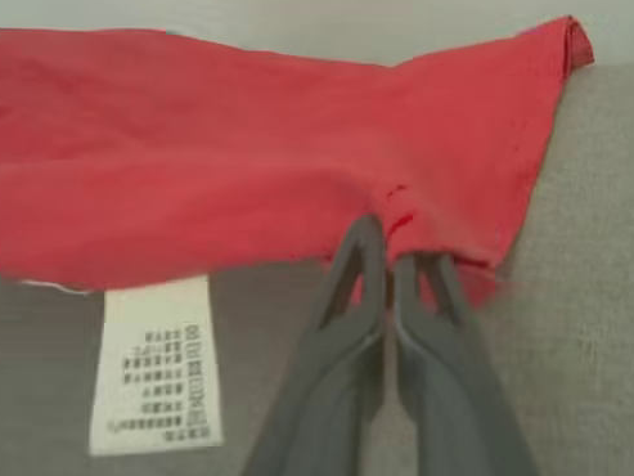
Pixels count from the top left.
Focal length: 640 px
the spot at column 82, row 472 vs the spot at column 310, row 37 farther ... the spot at column 310, row 37
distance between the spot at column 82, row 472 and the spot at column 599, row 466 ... 169mm
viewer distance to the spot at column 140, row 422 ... 234mm
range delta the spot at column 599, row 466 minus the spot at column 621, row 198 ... -68mm
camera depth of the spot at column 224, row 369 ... 226mm
